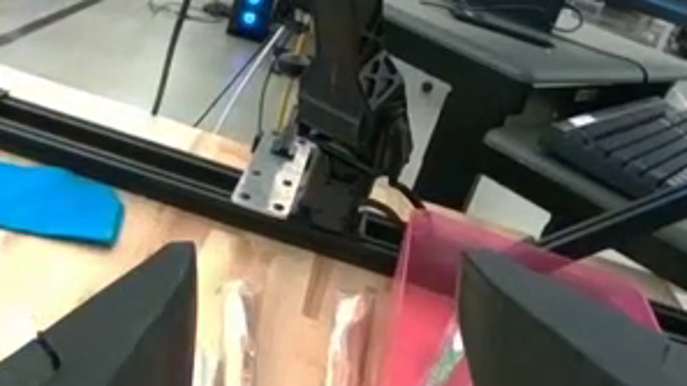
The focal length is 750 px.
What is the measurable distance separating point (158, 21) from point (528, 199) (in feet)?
11.245

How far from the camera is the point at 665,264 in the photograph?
0.766m

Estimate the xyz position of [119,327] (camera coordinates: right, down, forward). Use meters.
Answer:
(-0.024, 0.014, 0.077)

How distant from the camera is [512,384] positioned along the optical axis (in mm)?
93

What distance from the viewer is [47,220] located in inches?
21.08

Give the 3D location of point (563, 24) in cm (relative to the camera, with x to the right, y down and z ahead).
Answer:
(34.0, -26.7, 120.3)

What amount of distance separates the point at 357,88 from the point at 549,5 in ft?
1.974

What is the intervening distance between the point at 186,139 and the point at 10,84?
183mm

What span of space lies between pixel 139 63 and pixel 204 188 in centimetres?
290.0

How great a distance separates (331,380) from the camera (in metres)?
0.483

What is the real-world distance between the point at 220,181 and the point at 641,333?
1.963ft

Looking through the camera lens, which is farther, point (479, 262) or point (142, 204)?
point (142, 204)

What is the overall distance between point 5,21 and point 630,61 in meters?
2.939

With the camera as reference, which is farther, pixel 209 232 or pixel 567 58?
pixel 567 58

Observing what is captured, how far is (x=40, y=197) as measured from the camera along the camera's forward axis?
561 mm

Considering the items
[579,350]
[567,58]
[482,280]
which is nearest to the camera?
[579,350]

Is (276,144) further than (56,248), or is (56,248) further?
(276,144)

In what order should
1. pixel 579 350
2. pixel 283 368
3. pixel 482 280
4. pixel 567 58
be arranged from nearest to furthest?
pixel 579 350 → pixel 482 280 → pixel 283 368 → pixel 567 58

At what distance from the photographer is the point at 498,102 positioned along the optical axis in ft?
2.872

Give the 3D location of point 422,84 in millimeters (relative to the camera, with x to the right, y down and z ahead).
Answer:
(95, -137, 948)

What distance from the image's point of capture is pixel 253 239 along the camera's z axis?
61.7cm

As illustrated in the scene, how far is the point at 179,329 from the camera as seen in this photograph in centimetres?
9.1

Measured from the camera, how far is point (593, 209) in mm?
794
